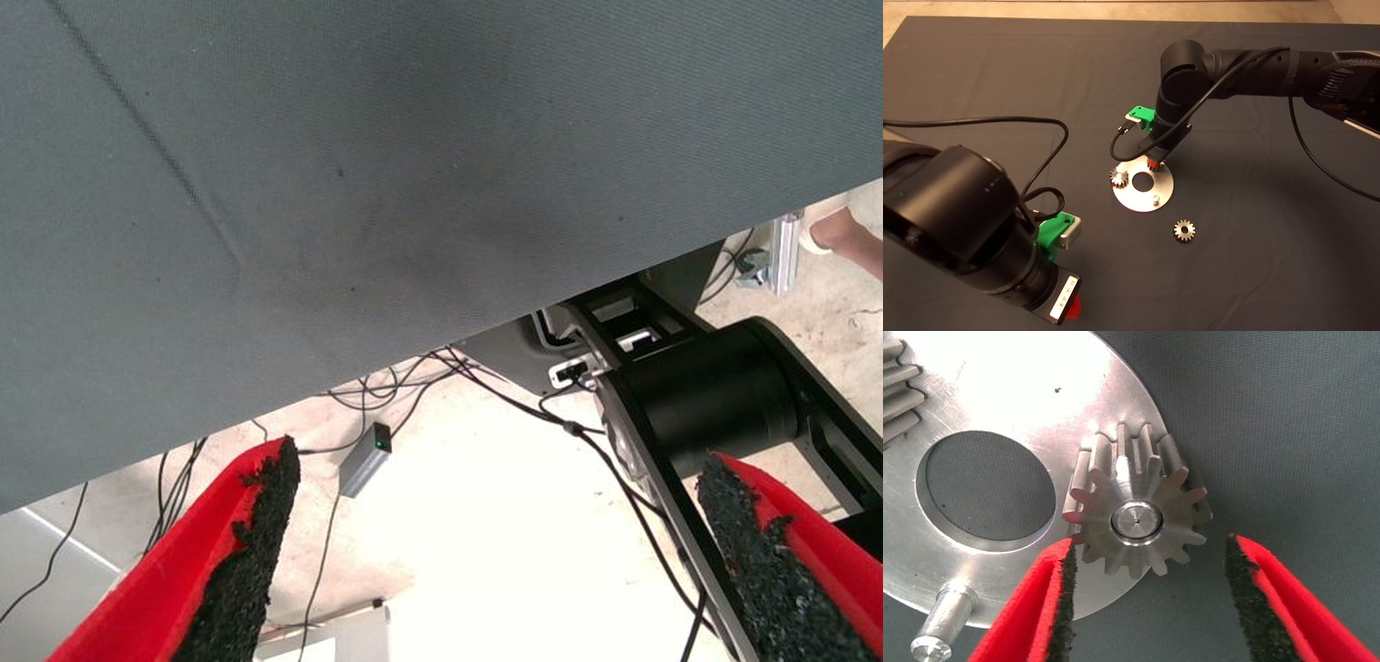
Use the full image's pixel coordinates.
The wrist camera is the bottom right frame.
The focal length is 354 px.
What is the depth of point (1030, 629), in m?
0.07
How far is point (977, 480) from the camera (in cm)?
12.9
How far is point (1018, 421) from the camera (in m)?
0.11
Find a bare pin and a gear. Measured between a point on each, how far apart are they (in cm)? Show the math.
Bare pin: pixel (945, 635), depth ~ 12.5 cm
Gear: pixel (1135, 511), depth ~ 9.9 cm
Gap in the image plane ~ 8.3 cm
Depth gap = 12.5 - 9.9 = 2.6 cm
Total distance = sqrt(gap in the image plane**2 + depth gap**2) = sqrt(8.3**2 + 2.6**2) = 8.7 cm
